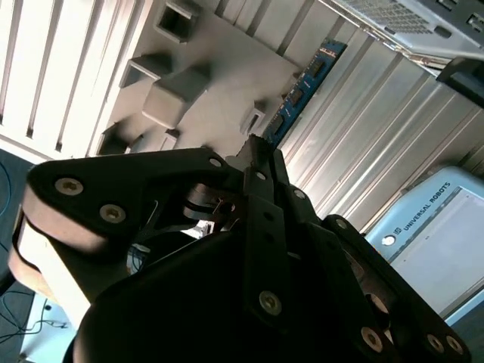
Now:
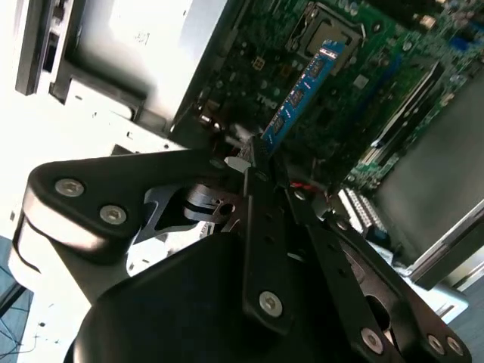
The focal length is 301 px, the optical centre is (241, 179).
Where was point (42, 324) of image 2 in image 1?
[48, 308]
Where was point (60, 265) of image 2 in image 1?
on the gripper
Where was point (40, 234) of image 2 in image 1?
on the gripper
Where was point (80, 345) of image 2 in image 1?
on the gripper
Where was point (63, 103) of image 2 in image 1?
out of view
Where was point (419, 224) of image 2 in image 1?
out of view
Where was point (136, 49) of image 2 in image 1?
out of view
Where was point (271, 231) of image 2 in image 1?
on the gripper
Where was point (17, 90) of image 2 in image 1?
out of view
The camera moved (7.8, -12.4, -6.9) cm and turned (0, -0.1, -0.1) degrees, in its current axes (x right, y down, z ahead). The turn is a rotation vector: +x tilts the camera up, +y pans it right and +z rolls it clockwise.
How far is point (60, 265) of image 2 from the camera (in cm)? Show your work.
In image 1: it moves with the camera, so can't triangulate
Depth ≈ 7.0 cm
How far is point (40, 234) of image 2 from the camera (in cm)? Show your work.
In image 1: it moves with the camera, so can't triangulate
Depth ≈ 7.3 cm
